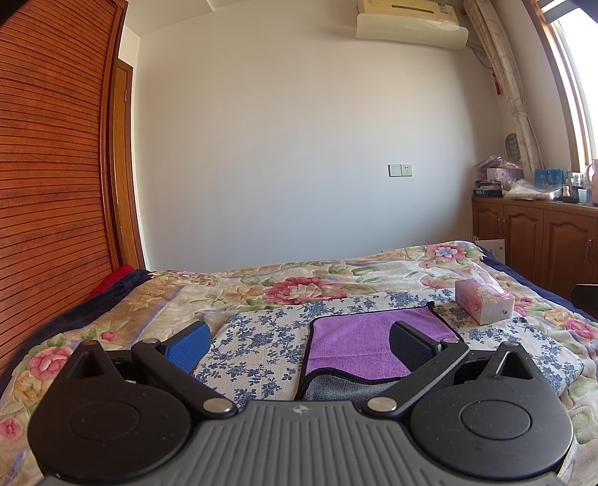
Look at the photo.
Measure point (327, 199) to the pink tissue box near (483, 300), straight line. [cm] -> about 143.4 cm
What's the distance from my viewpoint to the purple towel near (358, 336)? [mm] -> about 519 mm
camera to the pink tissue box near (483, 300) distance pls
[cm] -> about 47.1 cm
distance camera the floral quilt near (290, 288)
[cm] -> about 92.9 cm
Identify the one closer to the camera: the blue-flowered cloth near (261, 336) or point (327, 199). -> the blue-flowered cloth near (261, 336)
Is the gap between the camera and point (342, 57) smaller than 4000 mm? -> yes
